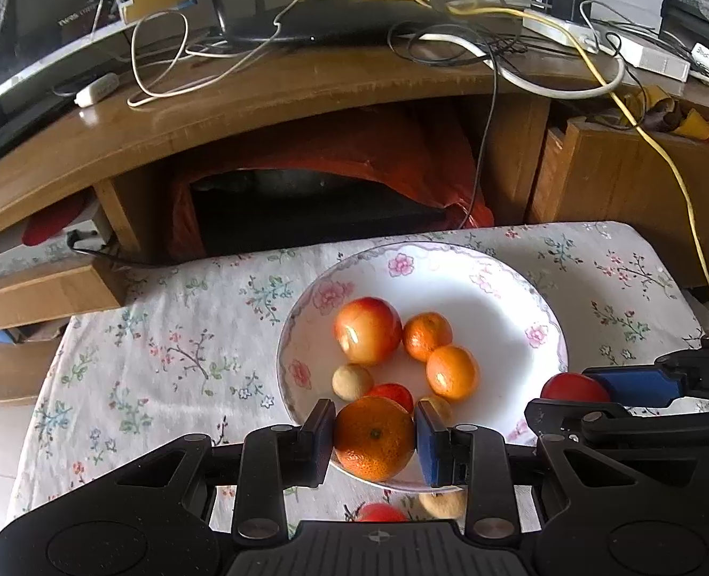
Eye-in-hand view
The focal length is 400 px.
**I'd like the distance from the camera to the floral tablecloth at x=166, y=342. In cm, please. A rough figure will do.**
30

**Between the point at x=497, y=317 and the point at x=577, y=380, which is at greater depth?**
point at x=497, y=317

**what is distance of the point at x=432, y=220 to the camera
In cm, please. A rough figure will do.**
41

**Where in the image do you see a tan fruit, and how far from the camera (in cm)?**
x=441, y=504, 19 centimetres

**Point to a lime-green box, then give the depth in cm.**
no lime-green box in view

